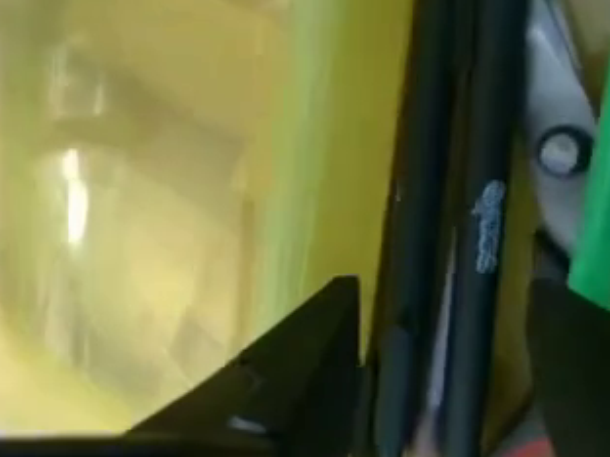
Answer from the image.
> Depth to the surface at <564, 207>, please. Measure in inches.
Its depth is about 4.8 inches.
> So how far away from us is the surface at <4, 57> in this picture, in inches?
I'd say 8.8 inches.
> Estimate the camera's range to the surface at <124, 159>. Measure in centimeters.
Looks like 20.3 centimeters.
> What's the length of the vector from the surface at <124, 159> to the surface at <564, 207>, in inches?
approx 5.3 inches
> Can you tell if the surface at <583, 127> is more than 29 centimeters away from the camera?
no
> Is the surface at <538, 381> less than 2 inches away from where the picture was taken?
no
